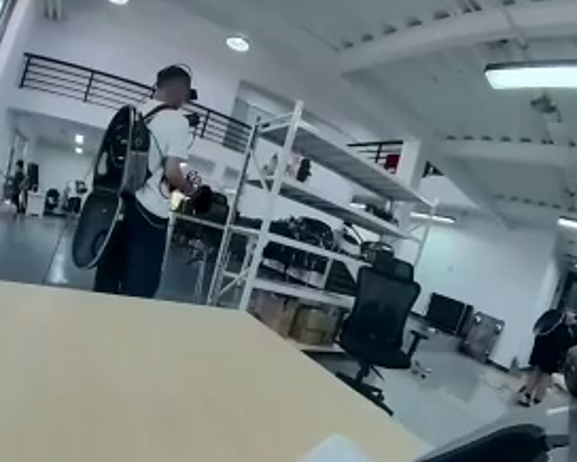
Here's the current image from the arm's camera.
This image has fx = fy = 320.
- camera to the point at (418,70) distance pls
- 296.0 centimeters
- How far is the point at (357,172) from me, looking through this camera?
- 312.2 centimeters
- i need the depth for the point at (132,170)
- 157.1 centimeters
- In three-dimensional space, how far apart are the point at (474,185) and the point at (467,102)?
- 200.5 centimeters
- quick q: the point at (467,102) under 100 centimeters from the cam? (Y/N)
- N
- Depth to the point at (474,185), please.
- 478.7 centimeters
